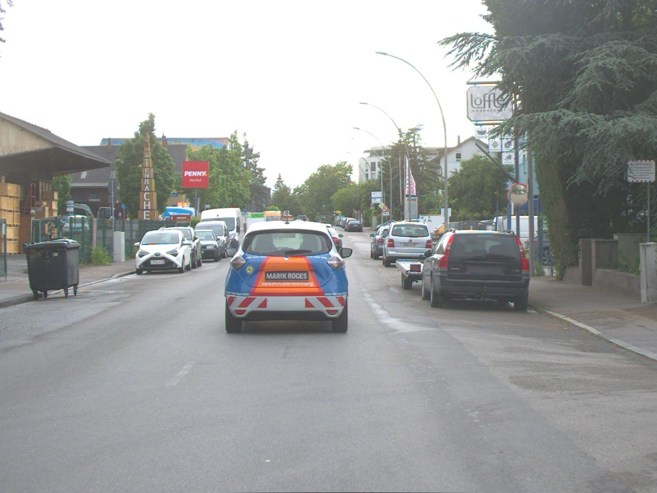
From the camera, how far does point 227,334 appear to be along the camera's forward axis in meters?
19.8

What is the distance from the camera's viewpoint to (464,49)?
2790 centimetres

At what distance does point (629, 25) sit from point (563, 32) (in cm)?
158

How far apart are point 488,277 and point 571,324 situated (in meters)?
2.88

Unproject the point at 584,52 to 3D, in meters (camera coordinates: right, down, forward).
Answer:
(5.14, -3.87, 28.24)

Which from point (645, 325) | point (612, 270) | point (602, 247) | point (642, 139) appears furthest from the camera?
point (602, 247)

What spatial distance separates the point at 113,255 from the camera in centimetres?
5239

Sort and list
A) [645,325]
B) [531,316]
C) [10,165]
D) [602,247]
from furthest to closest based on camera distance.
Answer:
1. [10,165]
2. [602,247]
3. [531,316]
4. [645,325]

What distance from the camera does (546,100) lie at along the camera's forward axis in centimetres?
2981

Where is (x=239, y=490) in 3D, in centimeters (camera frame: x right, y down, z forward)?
(-52, 142, 824)

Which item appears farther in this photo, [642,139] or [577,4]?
[577,4]

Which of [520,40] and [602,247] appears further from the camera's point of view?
[602,247]

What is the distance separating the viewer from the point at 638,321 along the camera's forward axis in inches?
878

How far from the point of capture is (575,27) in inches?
1283

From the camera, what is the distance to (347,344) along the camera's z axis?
18.3 m

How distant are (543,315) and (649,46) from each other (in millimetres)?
6140

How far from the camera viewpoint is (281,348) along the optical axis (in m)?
18.2

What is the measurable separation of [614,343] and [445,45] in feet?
34.3

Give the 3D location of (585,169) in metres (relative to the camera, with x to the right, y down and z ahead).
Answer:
(5.96, -1.77, 32.56)

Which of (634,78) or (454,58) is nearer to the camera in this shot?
(634,78)

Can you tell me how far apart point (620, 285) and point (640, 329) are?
908 cm

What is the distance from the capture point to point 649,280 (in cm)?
2682

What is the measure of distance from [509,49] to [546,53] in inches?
33.7
